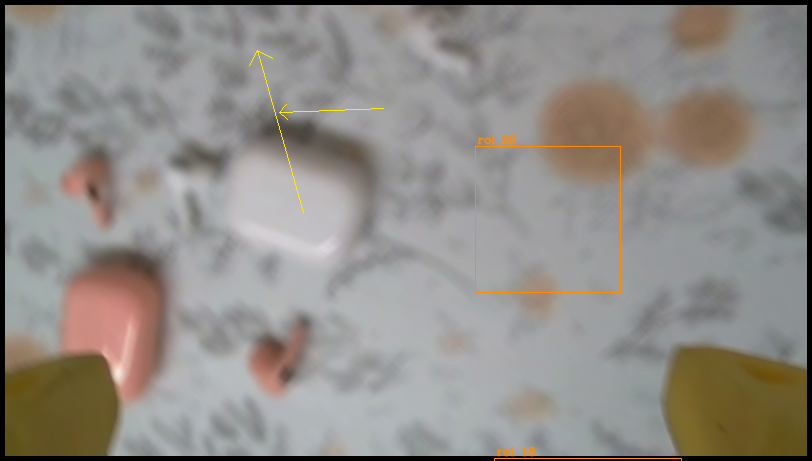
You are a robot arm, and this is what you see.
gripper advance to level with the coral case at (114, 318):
14 centimetres
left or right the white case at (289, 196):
left
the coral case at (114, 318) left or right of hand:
left
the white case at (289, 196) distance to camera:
25 centimetres
